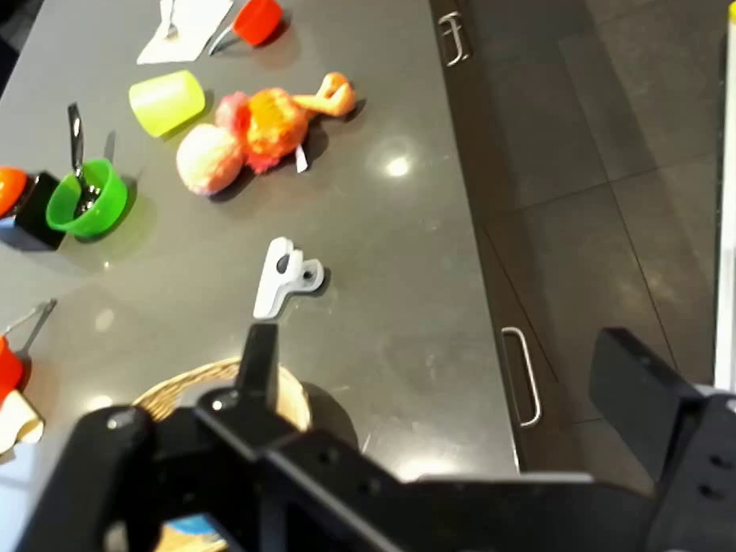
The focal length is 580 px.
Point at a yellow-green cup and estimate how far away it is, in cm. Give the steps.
Location: (166, 104)
Endpoints: (135, 117), (200, 85)
Size in the image = √((200 − 135)² + (117 − 85)²) = 72 px
Physical size ≈ 10.0 cm
Distance = focal length × physical size ÷ size in the image = 580 × 10.0 ÷ 72 = 80.6 cm
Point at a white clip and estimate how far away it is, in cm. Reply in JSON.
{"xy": [273, 275], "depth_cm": 59.1}
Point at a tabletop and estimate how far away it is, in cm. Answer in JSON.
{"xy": [393, 335], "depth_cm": 51.3}
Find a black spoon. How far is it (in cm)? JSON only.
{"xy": [76, 136], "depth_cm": 84.8}
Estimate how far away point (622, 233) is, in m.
1.387
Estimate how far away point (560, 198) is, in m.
1.501
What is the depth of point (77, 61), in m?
1.154
